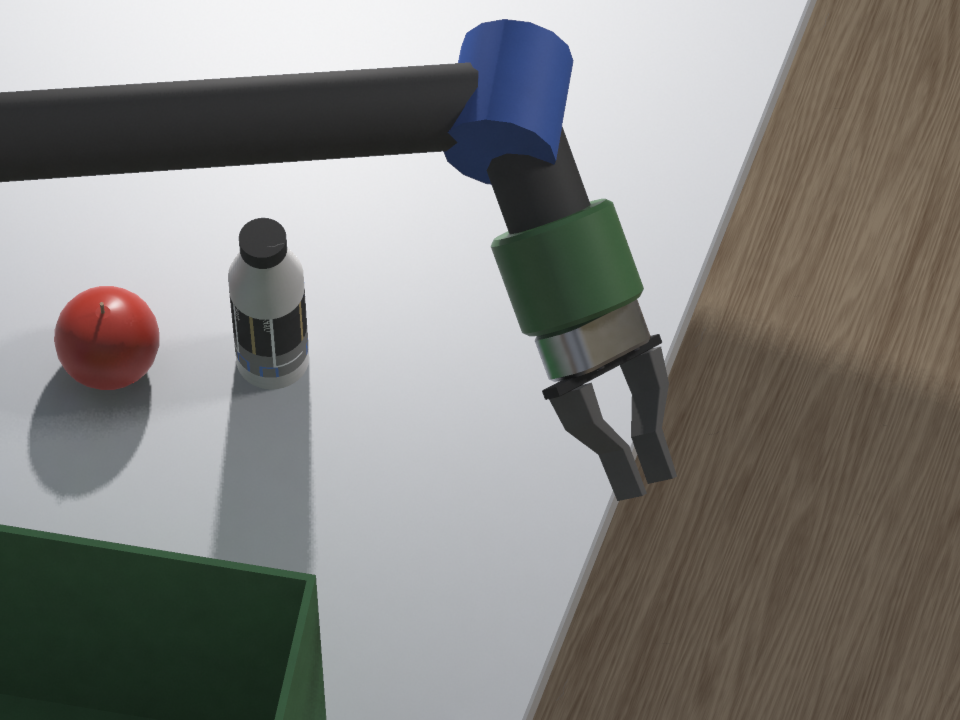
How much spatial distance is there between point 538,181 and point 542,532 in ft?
1.171

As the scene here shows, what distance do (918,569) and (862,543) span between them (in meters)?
0.052

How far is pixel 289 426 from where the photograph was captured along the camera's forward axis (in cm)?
241.7

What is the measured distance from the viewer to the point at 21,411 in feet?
7.946

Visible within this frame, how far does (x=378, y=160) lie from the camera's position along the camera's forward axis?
2526mm

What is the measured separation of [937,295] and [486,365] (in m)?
0.908

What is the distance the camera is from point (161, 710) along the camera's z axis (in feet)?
7.515

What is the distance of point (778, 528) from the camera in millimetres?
3134

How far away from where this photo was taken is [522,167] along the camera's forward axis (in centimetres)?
208.8

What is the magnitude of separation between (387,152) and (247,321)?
1.022 feet

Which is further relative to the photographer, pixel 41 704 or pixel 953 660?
pixel 953 660

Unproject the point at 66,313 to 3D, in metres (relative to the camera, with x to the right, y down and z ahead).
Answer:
(-0.267, -0.030, 2.398)

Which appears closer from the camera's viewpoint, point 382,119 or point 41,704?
point 382,119

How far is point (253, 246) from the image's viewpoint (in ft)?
7.603

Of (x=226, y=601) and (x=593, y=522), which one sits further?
(x=593, y=522)

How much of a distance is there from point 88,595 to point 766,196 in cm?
126.7

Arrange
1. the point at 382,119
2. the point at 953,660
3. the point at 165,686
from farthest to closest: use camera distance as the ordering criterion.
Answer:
the point at 953,660, the point at 165,686, the point at 382,119

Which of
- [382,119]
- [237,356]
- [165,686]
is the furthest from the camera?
[237,356]

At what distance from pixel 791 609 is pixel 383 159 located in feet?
2.424

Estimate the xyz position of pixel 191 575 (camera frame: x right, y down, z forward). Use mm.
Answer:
(-165, 123, 2129)

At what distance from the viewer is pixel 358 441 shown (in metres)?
2.411

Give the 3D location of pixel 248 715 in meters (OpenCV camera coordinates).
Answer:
(-0.142, 0.218, 2.274)

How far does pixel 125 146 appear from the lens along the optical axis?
2034 millimetres
